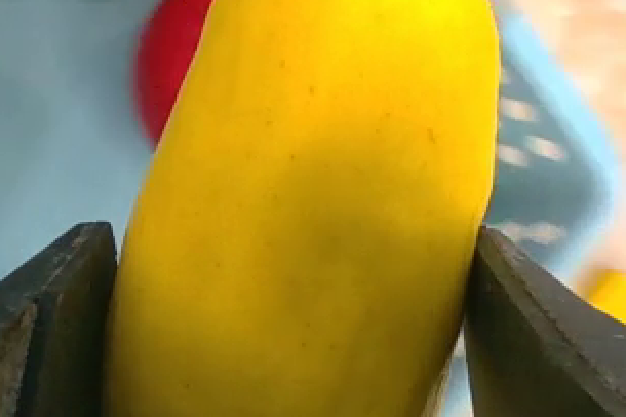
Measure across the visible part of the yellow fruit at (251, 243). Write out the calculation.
Actual size ≈ 4.7 cm
Endpoints: (131, 216), (461, 292)
Size in the image = √((461 - 131)² + (292 - 216)²) = 339 px
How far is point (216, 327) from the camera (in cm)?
11.3
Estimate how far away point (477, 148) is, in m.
0.122
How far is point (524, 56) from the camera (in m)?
0.252
